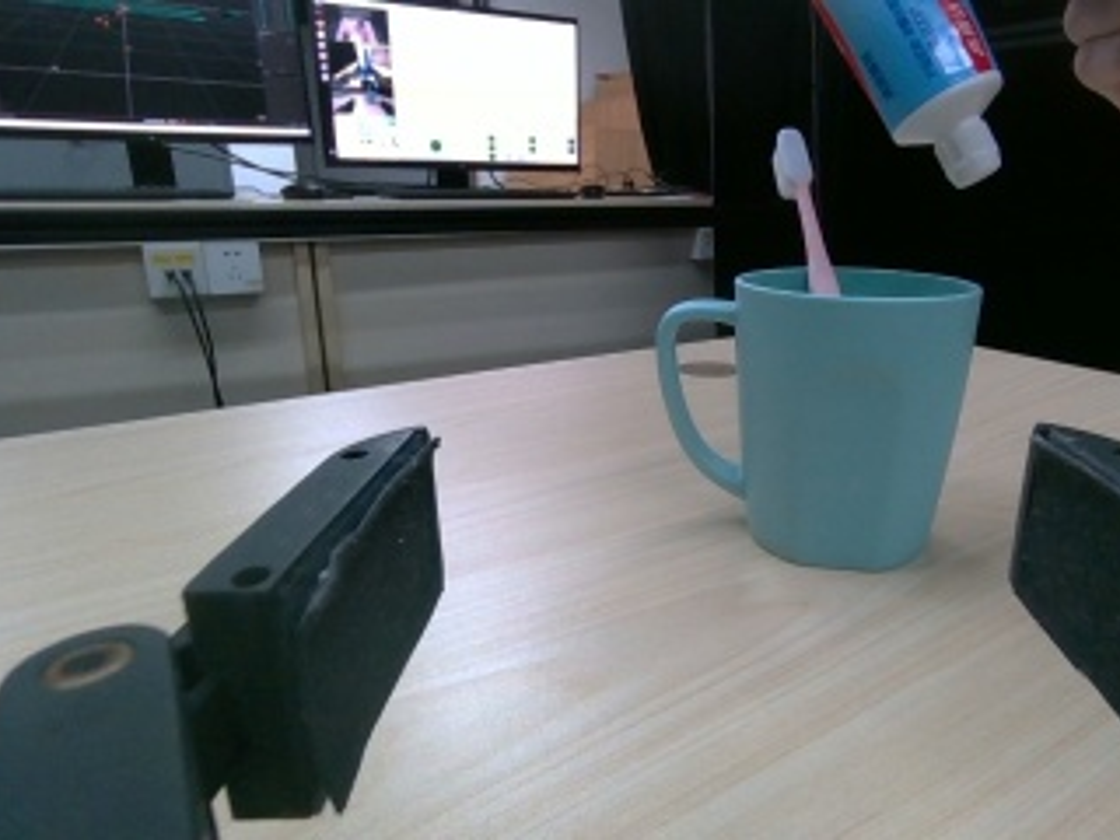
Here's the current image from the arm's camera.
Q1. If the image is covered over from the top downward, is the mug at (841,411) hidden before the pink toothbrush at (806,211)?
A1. no

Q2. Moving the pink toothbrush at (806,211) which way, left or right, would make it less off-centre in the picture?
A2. left

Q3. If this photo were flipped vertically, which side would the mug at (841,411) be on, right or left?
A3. right

